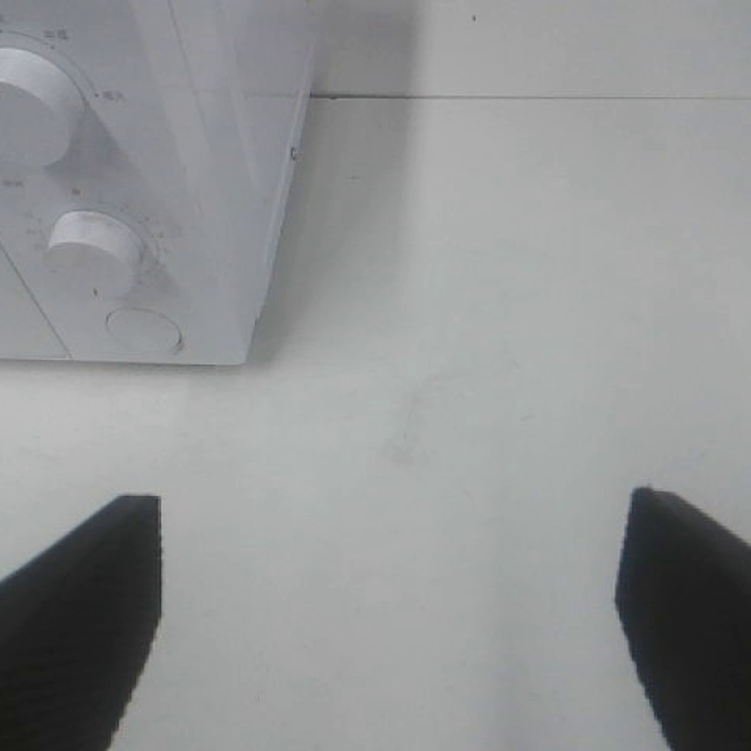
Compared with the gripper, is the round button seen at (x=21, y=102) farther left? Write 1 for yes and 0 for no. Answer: 1
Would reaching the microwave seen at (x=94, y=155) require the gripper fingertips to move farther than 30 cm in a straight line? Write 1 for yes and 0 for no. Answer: 0
